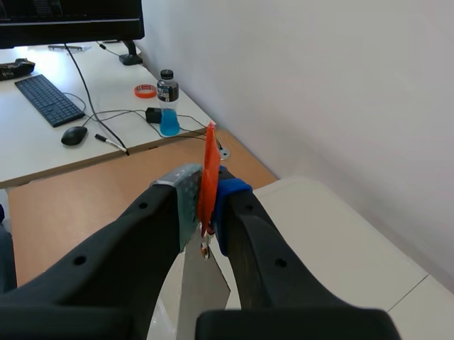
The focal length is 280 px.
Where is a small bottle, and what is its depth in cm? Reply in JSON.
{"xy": [167, 85], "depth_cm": 86.5}
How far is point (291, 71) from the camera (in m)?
0.712
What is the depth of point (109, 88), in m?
1.201
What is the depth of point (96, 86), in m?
1.206
